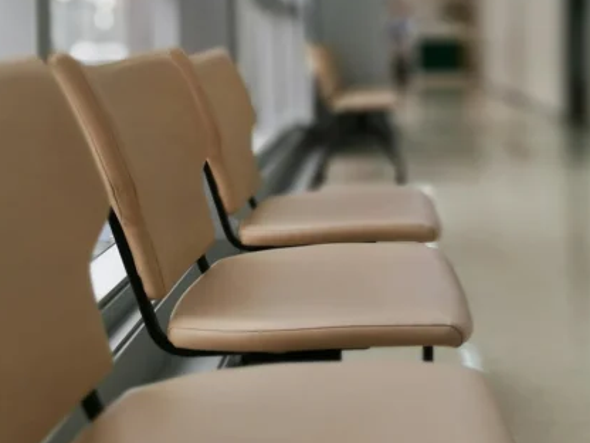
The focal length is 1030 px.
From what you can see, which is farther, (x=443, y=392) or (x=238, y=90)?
(x=238, y=90)

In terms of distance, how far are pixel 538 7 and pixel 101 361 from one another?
12522 millimetres

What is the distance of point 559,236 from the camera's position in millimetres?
4478

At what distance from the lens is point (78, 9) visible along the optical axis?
286cm

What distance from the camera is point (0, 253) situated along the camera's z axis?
41.4 inches

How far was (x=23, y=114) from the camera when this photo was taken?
3.88ft

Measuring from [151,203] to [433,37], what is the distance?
78.9 ft

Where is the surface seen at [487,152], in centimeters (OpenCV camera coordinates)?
(152, -55, 812)

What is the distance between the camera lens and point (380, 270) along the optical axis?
1947 millimetres

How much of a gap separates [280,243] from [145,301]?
0.86 meters

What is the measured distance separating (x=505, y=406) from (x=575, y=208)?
120 inches

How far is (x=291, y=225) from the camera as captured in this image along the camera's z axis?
8.19 feet

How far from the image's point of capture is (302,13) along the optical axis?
7879 millimetres

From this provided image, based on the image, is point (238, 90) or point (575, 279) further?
point (575, 279)

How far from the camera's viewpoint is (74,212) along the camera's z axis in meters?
1.25

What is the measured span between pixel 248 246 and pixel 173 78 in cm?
56

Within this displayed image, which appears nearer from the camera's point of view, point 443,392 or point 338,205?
point 443,392

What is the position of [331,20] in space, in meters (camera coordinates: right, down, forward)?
(0.31, -1.69, 8.72)

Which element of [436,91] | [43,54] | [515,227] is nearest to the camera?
[43,54]

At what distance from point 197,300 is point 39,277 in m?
0.67

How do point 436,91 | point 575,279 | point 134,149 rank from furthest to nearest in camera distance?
point 436,91 → point 575,279 → point 134,149

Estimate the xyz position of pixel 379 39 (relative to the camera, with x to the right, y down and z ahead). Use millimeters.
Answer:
(712, -1538, 8702)

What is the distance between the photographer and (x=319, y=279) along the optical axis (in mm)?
1906
